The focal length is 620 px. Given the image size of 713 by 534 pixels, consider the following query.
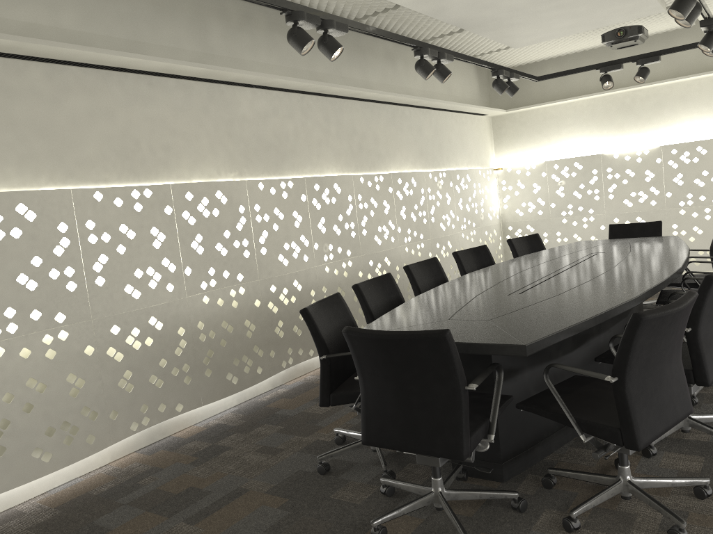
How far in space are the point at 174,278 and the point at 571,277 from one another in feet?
7.18

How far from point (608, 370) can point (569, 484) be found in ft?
3.03

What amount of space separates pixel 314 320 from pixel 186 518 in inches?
37.5

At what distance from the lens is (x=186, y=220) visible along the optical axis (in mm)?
3562

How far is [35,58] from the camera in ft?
9.43

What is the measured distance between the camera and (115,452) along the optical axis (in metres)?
3.22

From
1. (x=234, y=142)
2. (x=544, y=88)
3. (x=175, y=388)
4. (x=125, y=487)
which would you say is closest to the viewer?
(x=125, y=487)

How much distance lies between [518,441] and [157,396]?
1945 mm

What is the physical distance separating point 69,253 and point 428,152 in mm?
3910

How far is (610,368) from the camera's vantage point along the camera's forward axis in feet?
10.5

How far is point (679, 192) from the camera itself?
6.28 m

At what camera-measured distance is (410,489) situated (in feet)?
7.77

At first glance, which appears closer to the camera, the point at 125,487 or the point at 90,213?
the point at 125,487

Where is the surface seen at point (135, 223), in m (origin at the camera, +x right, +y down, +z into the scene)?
(-1.18, -0.23, 3.30)

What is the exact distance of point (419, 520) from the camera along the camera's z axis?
227 centimetres

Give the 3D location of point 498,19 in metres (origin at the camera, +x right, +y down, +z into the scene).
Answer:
(0.83, -1.45, 3.61)

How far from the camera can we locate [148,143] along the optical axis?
345cm

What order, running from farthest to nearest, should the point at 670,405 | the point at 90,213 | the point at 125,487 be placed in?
the point at 90,213, the point at 125,487, the point at 670,405

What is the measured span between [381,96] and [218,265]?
214cm

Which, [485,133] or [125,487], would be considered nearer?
[125,487]

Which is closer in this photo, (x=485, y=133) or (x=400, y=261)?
(x=400, y=261)

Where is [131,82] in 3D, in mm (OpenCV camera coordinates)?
(-1230, -1009, 3371)

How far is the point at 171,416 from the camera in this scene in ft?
11.4
